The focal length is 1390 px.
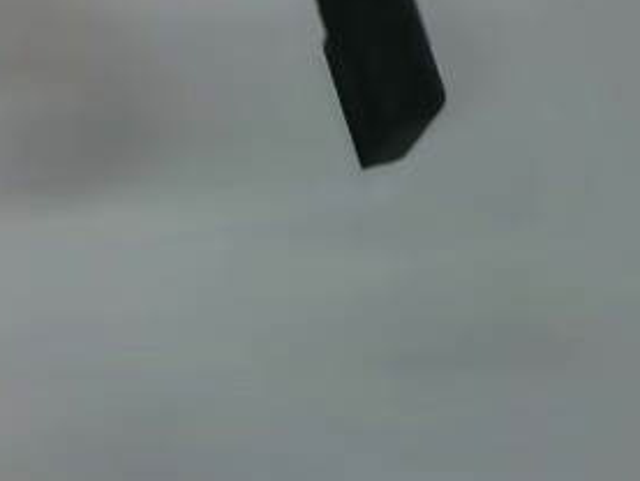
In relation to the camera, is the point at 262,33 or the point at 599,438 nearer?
the point at 599,438

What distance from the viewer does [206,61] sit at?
276 mm

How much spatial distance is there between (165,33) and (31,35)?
0.026 metres

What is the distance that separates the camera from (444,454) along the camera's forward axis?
0.233m

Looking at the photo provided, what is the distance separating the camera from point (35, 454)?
0.780ft

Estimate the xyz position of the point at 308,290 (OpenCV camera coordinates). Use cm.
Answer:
(-0.2, 0.9, 25.0)

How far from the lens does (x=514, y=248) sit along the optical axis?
0.823ft

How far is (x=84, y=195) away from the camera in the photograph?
0.262 metres

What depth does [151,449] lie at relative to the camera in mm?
237

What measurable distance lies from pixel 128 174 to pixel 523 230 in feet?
0.243

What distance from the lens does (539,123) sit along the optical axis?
264 millimetres

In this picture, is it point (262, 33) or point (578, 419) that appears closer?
point (578, 419)

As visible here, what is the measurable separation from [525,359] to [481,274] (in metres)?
0.019

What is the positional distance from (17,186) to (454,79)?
0.084 m

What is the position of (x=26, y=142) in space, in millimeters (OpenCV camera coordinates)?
(-55, -18, 269)

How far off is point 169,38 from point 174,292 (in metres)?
0.056

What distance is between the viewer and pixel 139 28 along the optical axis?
0.280m

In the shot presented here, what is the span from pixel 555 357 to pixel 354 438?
3.8cm

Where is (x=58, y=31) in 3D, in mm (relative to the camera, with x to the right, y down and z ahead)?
(-51, -41, 281)

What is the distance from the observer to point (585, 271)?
24.8cm
